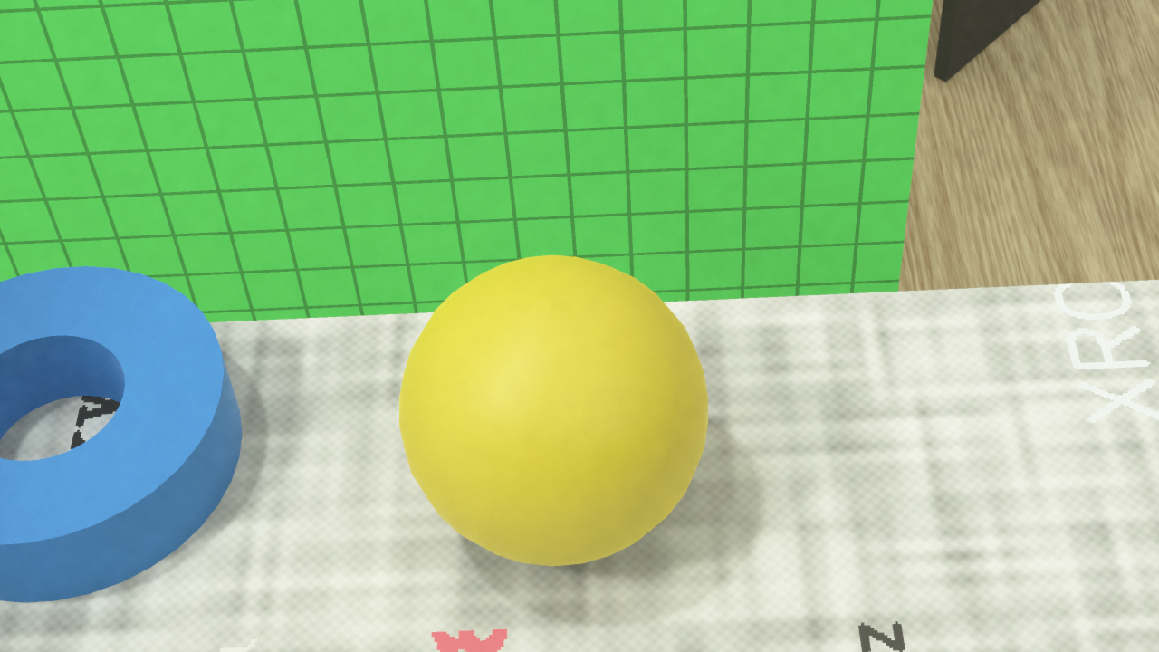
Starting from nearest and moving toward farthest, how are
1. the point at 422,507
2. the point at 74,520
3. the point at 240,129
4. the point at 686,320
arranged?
the point at 74,520, the point at 422,507, the point at 686,320, the point at 240,129

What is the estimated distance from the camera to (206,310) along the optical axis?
89.4 cm

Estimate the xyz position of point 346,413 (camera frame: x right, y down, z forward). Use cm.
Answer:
(-4.8, 1.8, 36.4)

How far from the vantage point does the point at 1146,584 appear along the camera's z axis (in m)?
0.33

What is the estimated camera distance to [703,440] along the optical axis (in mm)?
318

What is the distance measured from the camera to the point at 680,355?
0.31 meters

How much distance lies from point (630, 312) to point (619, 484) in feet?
0.10

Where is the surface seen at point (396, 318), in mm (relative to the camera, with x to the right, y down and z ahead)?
(-40, -2, 381)

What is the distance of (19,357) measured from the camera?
35.8cm

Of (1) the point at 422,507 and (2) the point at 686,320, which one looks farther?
(2) the point at 686,320

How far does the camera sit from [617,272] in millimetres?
318

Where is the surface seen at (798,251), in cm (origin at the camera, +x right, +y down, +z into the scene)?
(10.8, -3.7, 86.9)

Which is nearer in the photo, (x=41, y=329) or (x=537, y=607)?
(x=537, y=607)

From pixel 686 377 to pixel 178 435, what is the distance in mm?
100

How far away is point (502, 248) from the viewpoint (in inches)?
34.03

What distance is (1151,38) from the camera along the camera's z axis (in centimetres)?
169.8

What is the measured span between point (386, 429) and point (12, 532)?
0.08 meters

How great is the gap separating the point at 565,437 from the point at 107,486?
0.305 ft

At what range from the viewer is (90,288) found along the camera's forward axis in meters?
0.36

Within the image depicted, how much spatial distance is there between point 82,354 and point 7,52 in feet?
1.49

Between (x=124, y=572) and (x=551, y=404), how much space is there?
98mm

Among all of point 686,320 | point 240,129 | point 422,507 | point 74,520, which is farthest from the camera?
point 240,129

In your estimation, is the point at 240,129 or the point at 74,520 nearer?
the point at 74,520
